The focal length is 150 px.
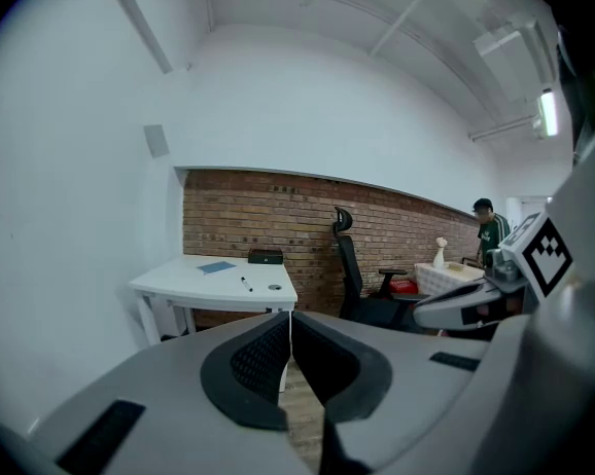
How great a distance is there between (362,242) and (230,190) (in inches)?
47.69

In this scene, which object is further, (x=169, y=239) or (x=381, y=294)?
(x=381, y=294)

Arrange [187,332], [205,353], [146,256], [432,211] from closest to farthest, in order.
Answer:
1. [205,353]
2. [146,256]
3. [187,332]
4. [432,211]

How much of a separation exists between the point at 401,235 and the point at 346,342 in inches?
69.79

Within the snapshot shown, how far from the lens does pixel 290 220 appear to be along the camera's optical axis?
1.22 meters

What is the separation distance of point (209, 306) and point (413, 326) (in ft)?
4.05

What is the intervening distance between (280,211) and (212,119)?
85.2 cm

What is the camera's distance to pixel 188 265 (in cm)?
84.6

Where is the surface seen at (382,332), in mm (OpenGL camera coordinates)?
(45, -49, -69)

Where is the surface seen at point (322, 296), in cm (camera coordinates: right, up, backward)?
(23.1, -53.5, -135.6)

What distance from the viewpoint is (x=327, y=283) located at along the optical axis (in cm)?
134.7

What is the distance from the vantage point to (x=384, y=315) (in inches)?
39.58

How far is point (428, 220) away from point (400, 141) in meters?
0.98

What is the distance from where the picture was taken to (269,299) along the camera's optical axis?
62.5 centimetres

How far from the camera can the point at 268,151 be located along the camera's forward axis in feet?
3.20

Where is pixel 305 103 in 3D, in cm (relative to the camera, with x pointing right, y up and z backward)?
(7.2, 102.7, -97.3)

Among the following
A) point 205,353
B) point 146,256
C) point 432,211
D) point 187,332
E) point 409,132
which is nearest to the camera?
point 205,353

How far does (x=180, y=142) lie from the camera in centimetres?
82.5

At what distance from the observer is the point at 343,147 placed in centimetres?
108.3

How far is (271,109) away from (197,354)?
1325mm

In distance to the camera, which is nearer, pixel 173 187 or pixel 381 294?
pixel 173 187

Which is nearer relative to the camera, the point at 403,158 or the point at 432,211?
the point at 403,158

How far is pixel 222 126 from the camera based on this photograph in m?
0.88
